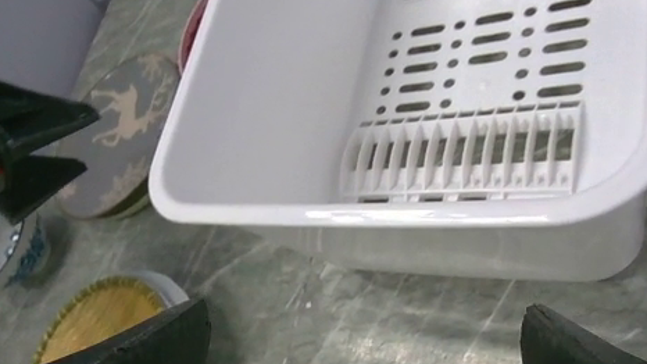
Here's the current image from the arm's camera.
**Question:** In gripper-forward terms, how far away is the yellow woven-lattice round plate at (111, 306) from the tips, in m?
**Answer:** 0.193 metres

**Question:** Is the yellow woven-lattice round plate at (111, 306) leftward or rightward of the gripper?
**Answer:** left

